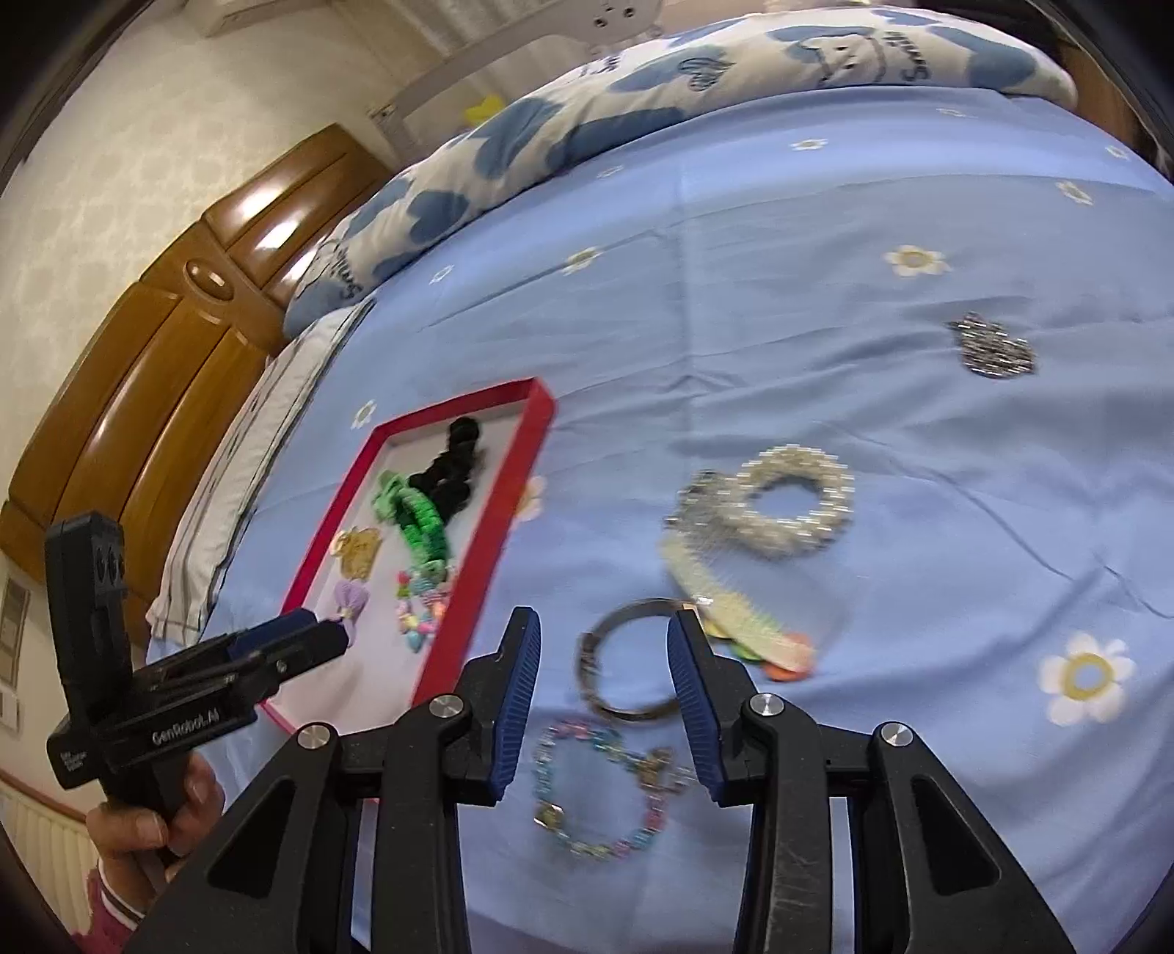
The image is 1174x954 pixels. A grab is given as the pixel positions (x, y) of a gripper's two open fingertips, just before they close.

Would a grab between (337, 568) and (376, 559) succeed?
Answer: Yes

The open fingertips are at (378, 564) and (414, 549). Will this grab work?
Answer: No

